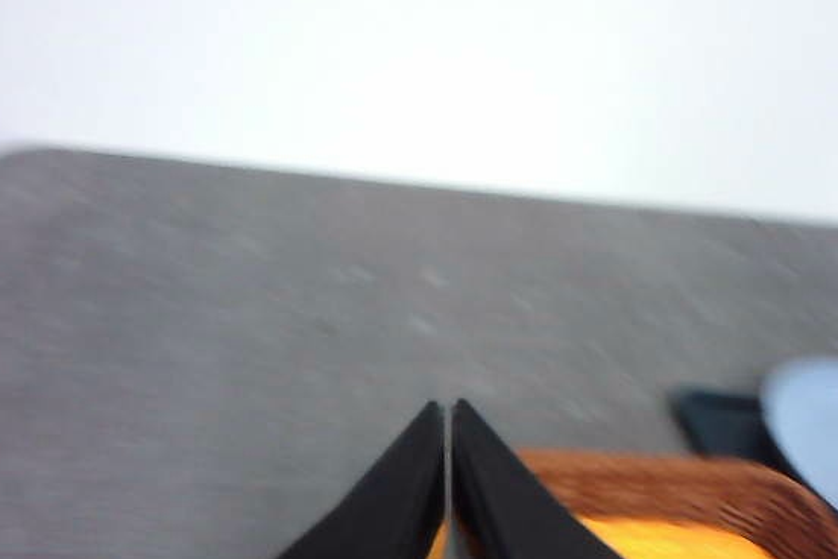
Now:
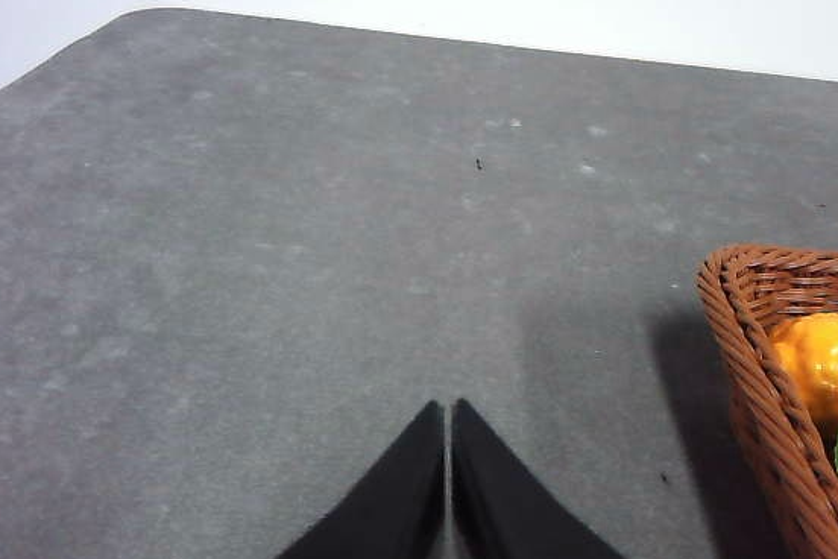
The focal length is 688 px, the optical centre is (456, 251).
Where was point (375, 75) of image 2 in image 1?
[237, 224]
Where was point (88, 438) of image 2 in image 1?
out of view
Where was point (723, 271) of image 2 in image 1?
hidden
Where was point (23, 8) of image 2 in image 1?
out of view
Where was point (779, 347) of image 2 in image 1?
hidden
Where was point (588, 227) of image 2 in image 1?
[417, 393]
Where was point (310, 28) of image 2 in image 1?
[175, 165]
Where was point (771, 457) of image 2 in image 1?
out of view
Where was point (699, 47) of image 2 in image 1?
[529, 181]
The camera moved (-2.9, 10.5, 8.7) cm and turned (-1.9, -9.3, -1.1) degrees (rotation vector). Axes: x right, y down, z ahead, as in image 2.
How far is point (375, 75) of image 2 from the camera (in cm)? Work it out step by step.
Same point in image 1: (237, 224)
Lens distortion: small
Corrected for the turn = (237, 224) rotated by (1.9, 9.3, 1.1) degrees = (355, 199)
Disparity in y = 199 - 75 = 124 px
Pixels from centre = 199 - 251 = -52 px
Depth = (focal length * move down - pixels from centre * move ahead) / disparity = (688 * 10.5 - (-52) * 8.7) / 124 = (7224 - (-452.4)) / 124 = 7676.4 / 124 = 61.9 cm
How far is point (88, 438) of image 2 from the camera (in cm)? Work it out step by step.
Same point in image 1: out of view, so can't triangulate
Estimated depth ≈ 25.8 cm
